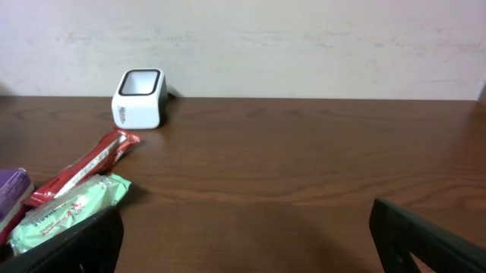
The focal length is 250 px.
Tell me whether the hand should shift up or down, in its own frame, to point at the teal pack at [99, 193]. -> Shift down.
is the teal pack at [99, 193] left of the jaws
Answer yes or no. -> yes
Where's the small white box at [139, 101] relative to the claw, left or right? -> Left.
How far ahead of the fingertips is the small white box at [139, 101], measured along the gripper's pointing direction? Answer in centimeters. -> Close to 36.5 cm.
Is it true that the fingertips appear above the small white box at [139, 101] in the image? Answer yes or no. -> No.
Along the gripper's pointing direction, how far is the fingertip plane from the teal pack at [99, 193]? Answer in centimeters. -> I'd say 15.3 cm.
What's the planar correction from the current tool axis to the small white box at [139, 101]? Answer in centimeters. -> Move 19.0 cm left and 5.9 cm down.
